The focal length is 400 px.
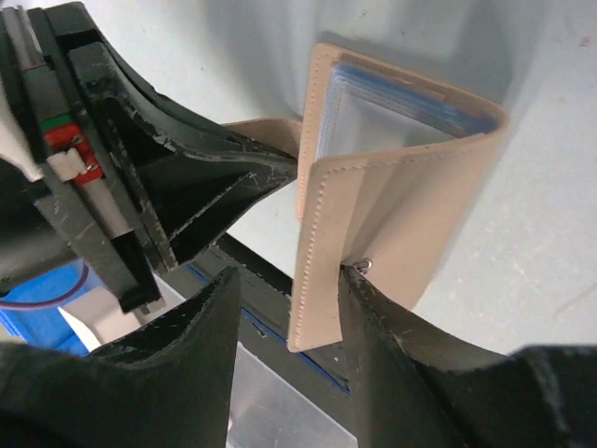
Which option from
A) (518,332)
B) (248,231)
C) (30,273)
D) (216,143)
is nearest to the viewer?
(30,273)

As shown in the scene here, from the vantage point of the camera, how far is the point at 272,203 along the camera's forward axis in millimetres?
246

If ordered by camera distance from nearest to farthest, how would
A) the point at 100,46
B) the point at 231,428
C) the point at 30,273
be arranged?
1. the point at 100,46
2. the point at 30,273
3. the point at 231,428

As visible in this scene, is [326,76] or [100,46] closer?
[100,46]

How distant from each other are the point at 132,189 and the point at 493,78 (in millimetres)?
127

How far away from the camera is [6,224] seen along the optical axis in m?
0.122

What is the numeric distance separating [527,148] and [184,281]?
0.318 meters

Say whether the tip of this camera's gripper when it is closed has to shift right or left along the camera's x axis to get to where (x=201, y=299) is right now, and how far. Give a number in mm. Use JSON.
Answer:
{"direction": "left", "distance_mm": 23}

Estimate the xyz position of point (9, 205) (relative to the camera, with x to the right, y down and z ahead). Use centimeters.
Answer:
(-8.9, -0.6, 12.1)

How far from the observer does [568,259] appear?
0.512ft

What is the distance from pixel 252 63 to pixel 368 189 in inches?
4.22

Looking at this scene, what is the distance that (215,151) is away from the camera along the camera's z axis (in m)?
0.156

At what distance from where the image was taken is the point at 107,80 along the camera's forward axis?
0.106 meters

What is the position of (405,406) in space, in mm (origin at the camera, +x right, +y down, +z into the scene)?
(17, 28, 62)

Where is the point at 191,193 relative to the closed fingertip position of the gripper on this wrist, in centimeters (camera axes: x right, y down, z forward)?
(-4.2, -3.1, 2.2)

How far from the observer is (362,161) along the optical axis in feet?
0.377

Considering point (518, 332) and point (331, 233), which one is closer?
point (331, 233)

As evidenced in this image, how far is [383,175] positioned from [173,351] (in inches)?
3.18

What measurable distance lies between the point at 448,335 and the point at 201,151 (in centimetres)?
10.5

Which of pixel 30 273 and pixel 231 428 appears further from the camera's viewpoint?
pixel 231 428

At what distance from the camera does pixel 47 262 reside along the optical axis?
0.137 m

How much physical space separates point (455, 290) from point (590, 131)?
0.311ft

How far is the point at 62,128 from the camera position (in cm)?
9.7

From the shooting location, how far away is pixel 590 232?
146 mm

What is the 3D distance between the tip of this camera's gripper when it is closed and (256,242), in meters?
0.133

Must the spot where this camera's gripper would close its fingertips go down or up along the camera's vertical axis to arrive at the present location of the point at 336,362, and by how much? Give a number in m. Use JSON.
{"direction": "down", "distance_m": 0.086}

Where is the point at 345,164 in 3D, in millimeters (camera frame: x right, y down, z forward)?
(13, -17, 113)
